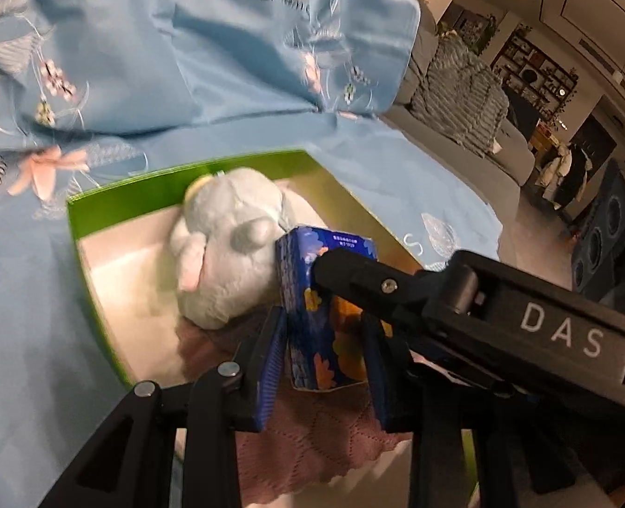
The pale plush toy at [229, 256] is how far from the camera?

5.2 inches

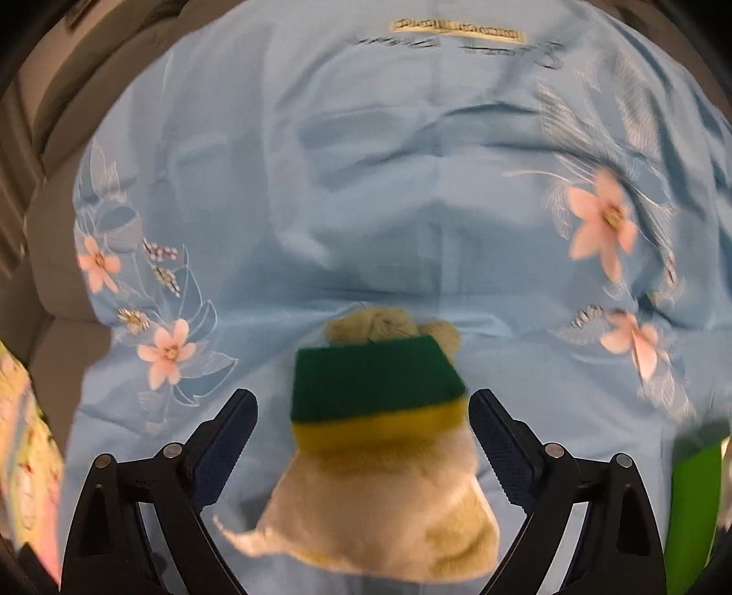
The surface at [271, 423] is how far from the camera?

8.8 inches

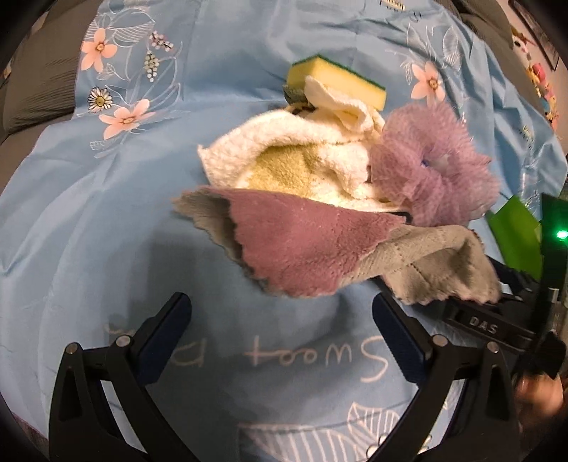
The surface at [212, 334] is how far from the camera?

4.1 inches

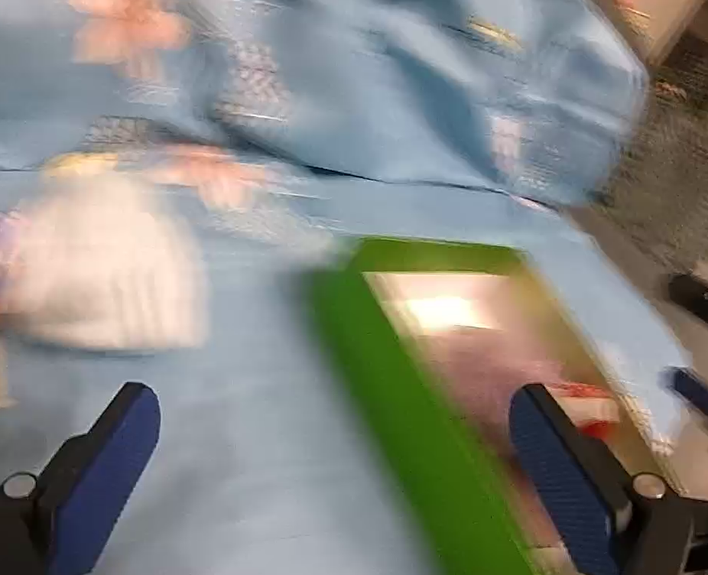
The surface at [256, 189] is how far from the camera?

15.2 inches

